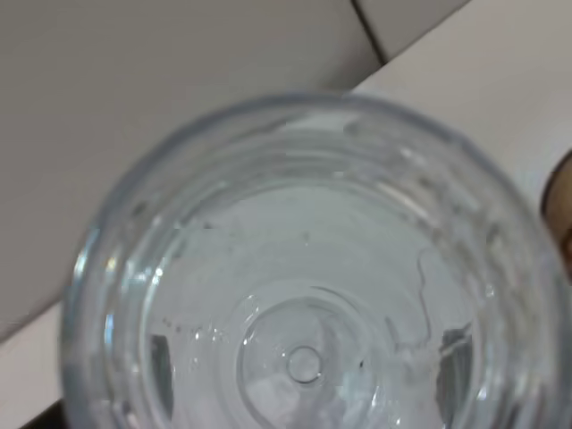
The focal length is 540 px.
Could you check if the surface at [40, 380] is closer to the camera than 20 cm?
No
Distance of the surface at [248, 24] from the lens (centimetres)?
34.3 cm
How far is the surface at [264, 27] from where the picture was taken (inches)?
13.5 in
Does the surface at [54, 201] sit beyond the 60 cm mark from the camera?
No
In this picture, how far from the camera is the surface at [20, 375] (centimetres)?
33.3 cm
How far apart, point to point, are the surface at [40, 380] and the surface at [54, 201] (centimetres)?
11.0 cm
